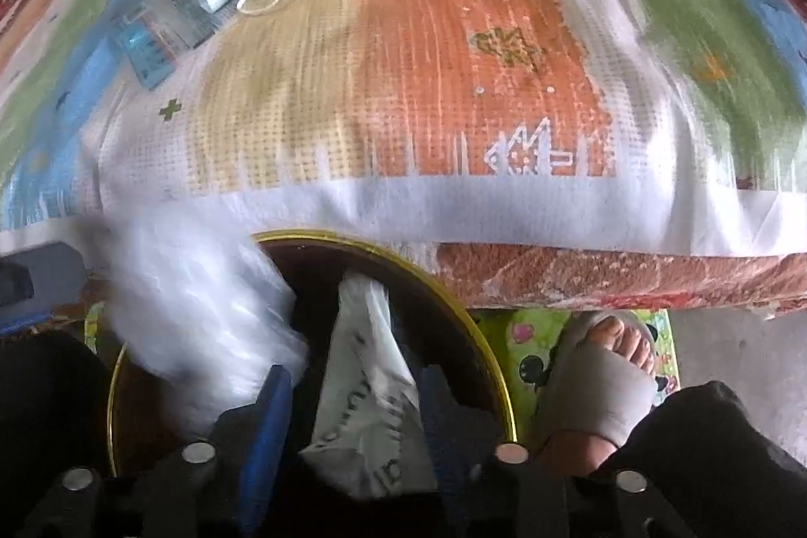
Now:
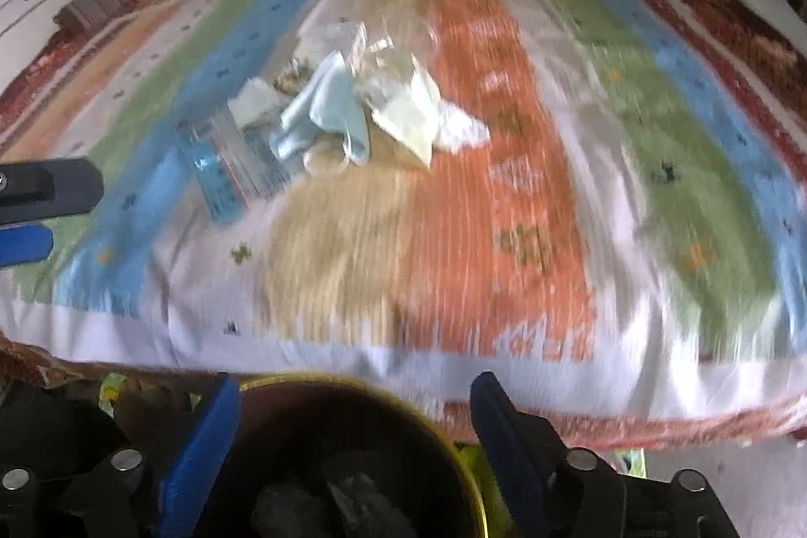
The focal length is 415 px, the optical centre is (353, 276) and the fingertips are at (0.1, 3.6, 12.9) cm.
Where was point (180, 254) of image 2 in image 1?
[109, 131]
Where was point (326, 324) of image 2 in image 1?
[272, 162]
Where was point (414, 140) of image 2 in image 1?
out of view
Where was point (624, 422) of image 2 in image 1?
[661, 261]
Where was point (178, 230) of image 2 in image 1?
[107, 109]
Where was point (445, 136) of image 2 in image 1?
out of view
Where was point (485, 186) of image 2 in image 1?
out of view
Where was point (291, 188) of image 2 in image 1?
[223, 31]
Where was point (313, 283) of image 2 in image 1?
[253, 117]
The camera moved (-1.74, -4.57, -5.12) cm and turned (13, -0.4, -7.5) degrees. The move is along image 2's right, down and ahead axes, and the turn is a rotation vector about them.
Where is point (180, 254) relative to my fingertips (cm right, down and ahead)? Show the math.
Match in image 1: (109, 131)
Lens distortion: too large to triangulate
Depth ≈ 29.7 cm
Right of the camera ≈ -13.2 cm
Down from the camera ≈ -1.7 cm
Offset = (right, down, depth) − fingertips = (-13.2, -1.7, 29.7) − (0.1, 3.6, 12.9) = (-13.3, -5.3, 16.8) cm
Between the fingers? no
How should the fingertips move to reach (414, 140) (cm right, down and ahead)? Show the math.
Match in image 1: out of view, so can't triangulate
Depth ≈ 28.3 cm
Right of the camera ≈ 4.3 cm
Down from the camera ≈ -9.7 cm
Offset = (right, down, depth) − fingertips = (4.3, -9.7, 28.3) − (0.1, 3.6, 12.9) = (4.2, -13.3, 15.4) cm
Between the fingers? no
